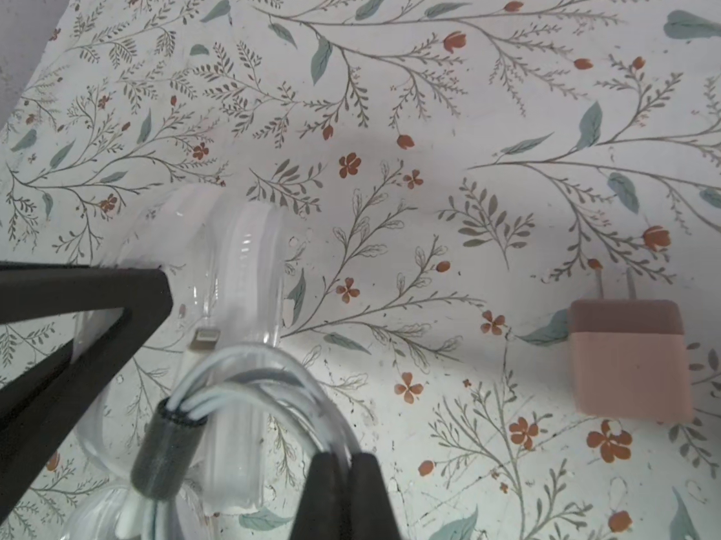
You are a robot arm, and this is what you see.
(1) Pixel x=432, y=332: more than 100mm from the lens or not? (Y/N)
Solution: Y
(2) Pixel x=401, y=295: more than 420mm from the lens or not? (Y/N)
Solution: N
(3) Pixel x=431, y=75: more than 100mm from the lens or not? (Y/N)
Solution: Y
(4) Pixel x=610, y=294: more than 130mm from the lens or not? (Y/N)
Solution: Y
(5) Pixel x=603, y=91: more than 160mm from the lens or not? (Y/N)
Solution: Y
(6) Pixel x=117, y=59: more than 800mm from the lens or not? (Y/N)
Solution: N
